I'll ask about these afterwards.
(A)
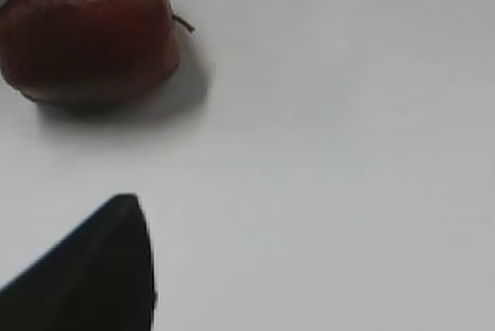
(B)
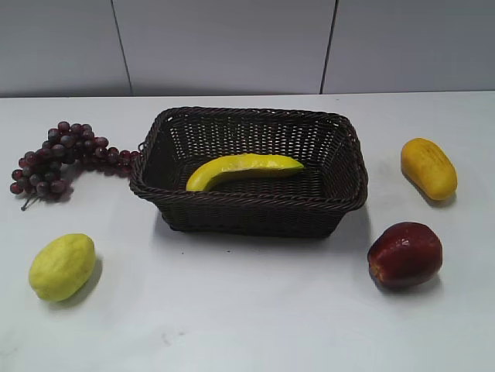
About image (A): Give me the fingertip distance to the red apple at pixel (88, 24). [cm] Something like 22.2 centimeters.
